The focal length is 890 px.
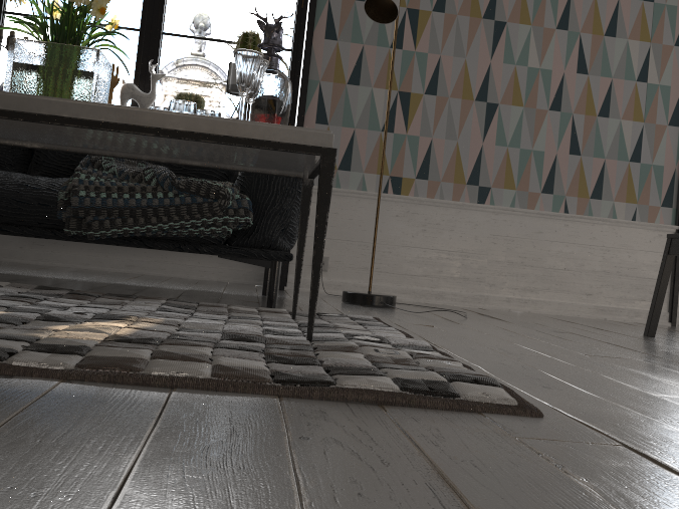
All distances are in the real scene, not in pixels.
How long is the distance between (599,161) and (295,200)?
2499 millimetres

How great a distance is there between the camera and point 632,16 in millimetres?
5188

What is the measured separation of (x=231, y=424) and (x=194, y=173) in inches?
109

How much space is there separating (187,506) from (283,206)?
2608 millimetres

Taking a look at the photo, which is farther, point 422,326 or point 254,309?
point 422,326

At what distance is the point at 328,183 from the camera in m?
2.04

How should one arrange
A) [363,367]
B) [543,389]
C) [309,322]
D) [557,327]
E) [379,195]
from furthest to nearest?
1. [379,195]
2. [557,327]
3. [309,322]
4. [543,389]
5. [363,367]

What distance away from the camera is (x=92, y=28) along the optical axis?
2379mm

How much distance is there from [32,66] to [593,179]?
3.70 metres

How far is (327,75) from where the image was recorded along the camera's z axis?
5007 millimetres

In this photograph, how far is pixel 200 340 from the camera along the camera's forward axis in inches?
71.4

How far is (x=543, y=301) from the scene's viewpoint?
16.8 feet

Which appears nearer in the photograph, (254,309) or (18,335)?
(18,335)

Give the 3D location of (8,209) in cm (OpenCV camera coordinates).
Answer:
(-116, -16, 317)

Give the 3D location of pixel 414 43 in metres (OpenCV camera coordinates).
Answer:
(0.43, -1.22, 5.06)

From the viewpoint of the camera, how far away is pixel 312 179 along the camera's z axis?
8.97 ft

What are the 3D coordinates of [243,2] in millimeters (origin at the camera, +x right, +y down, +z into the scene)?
(-3870, -10176, 35624)

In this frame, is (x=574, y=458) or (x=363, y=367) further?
(x=363, y=367)

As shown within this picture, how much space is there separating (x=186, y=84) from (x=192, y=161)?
111ft

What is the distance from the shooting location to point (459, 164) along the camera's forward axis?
5.09 m

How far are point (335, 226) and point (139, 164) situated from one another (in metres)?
1.66

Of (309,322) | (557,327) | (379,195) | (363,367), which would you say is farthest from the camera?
(379,195)

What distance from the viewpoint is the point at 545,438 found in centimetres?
123
